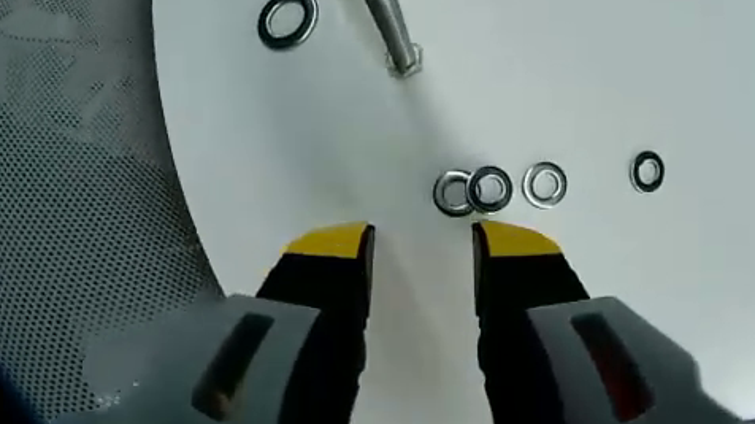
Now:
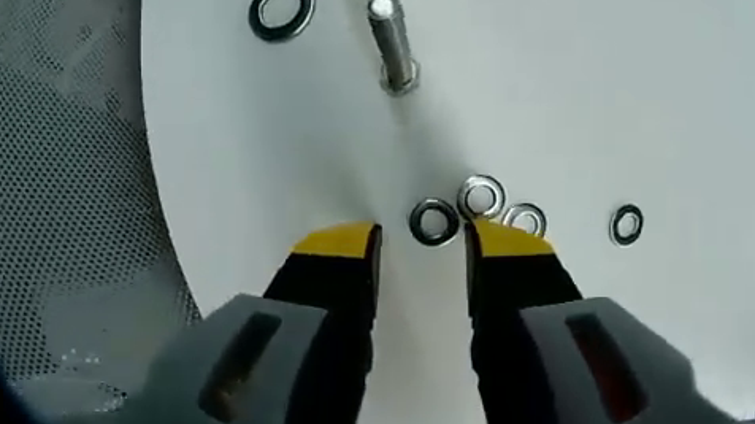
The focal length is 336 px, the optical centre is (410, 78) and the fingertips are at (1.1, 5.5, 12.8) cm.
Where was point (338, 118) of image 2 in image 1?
[351, 110]
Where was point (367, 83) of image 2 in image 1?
[374, 74]
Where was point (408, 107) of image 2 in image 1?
[415, 88]
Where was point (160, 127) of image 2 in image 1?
[186, 152]
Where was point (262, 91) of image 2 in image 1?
[277, 96]
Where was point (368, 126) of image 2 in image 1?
[379, 113]
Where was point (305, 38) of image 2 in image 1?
[312, 43]
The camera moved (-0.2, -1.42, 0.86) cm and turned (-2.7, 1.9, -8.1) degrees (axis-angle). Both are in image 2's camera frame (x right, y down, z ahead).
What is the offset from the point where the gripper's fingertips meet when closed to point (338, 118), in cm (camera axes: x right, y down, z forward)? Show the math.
In image 1: (351, 110)
Lens distortion: small
With the camera's turn undone = (351, 110) rotated by (2.7, -1.9, 8.1) degrees = (337, 85)
Shift in y = 85 − 118 = -33 px
Pixels from centre = 85 − 78 = 7 px
Depth = (focal length × move down − pixels from centre × move ahead) ÷ shift = (336 × (-1.42) − 7 × 0.86) ÷ (-33) = (-477.12 − 6.02) ÷ (-33) = -483.14 ÷ (-33) = 14.6 cm
Right of the camera = (x − centre x) × depth ÷ focal length = (338 − 410) × 14.6 ÷ 336 = -3.1 cm
Down from the camera = (y − centre y) × depth ÷ focal length = (118 − 78) × 14.6 ÷ 336 = 1.7 cm
From the fingertips = (right, down, depth) − fingertips = (-3.1, 1.7, 14.6) − (1.1, 5.5, 12.8) = (-4.2, -3.8, 1.8) cm
If I closed now, would that point be between the fingertips? no
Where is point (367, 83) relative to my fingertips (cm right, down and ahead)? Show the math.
In image 1: (374, 74)
Lens distortion: small
With the camera's turn undone = (374, 74) rotated by (2.7, -1.9, 8.1) degrees = (365, 52)
Shift in y = 52 − 83 = -31 px
Pixels from centre = 52 − 78 = -26 px
Depth = (focal length × move down − pixels from centre × move ahead) ÷ shift = (336 × (-1.42) − (-26) × 0.86) ÷ (-31) = (-477.12 − (-22.36)) ÷ (-31) = -454.76 ÷ (-31) = 14.7 cm
Right of the camera = (x − centre x) × depth ÷ focal length = (367 − 410) × 14.7 ÷ 336 = -1.9 cm
Down from the camera = (y − centre y) × depth ÷ focal length = (83 − 78) × 14.7 ÷ 336 = 0.2 cm
From the fingertips = (right, down, depth) − fingertips = (-1.9, 0.2, 14.7) − (1.1, 5.5, 12.8) = (-3.0, -5.3, 1.9) cm
If I closed now, would that point be between the fingertips? no
